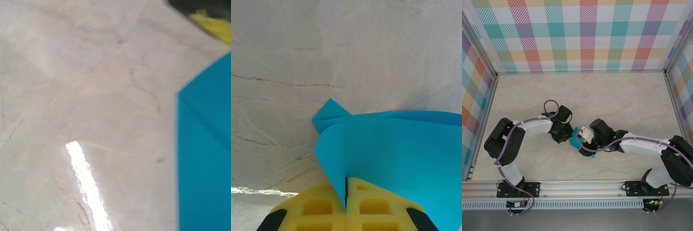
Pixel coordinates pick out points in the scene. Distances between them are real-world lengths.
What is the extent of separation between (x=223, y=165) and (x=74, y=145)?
0.084 metres

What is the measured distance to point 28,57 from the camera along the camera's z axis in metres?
0.220

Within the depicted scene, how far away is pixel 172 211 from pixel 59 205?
0.208 feet

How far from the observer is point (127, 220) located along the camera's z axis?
0.535ft

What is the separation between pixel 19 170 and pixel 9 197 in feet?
0.053

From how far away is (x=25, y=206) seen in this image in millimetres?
188

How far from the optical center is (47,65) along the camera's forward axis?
0.696 feet

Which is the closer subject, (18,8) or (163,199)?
(163,199)

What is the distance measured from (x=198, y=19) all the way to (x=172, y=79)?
0.168 ft

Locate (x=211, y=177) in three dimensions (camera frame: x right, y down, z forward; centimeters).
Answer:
(4.5, 2.9, 14.7)

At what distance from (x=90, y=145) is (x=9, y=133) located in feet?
0.182

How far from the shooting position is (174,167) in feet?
0.531

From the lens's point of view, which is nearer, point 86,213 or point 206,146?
point 206,146

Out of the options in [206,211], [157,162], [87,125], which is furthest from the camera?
[87,125]

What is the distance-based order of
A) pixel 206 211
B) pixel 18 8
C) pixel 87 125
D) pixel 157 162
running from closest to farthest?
pixel 206 211
pixel 157 162
pixel 87 125
pixel 18 8

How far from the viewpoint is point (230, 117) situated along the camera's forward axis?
0.484 ft

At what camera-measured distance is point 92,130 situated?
0.186 m

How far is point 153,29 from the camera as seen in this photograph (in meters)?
0.191

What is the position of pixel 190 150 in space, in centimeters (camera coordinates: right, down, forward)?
(3.6, 1.7, 15.1)

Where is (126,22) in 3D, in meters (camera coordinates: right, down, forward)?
(0.007, -0.056, 0.199)

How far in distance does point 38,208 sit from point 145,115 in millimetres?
79

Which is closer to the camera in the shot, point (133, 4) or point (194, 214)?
point (194, 214)

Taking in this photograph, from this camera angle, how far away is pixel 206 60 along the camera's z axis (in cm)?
17.3
